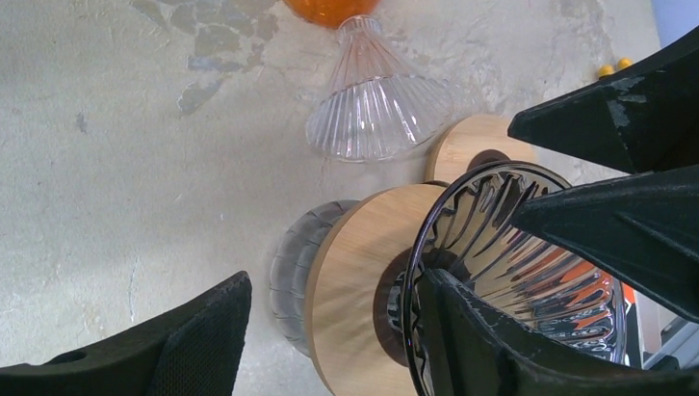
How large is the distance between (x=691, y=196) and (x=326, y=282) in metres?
0.137

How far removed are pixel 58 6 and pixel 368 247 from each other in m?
0.214

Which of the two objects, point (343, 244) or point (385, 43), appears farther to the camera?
point (385, 43)

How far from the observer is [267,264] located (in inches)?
10.82

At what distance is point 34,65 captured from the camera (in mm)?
226

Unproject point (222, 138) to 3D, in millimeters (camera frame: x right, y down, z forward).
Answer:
(-80, -38, 267)

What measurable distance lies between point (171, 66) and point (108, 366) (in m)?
0.227

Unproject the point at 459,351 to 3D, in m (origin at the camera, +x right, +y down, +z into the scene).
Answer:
(0.027, 0.037, 0.098)

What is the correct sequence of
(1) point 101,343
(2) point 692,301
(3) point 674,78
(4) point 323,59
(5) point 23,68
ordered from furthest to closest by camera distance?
(4) point 323,59
(5) point 23,68
(3) point 674,78
(2) point 692,301
(1) point 101,343

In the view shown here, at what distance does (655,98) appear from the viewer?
0.612 ft

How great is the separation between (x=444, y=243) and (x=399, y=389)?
7.3 centimetres

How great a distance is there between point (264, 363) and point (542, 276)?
182mm

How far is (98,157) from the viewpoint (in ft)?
0.775

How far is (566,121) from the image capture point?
0.671 ft

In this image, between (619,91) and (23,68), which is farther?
(23,68)

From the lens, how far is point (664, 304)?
156 millimetres

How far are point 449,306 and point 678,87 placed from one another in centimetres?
16.3

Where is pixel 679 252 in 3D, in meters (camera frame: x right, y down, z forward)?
(0.122, 0.020, 0.146)

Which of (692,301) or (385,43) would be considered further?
(385,43)

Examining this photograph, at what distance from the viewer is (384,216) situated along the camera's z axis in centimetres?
19.5

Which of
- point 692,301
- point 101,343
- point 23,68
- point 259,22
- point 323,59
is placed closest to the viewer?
point 101,343

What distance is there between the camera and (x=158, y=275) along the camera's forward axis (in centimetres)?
24.6

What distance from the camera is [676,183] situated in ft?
0.437
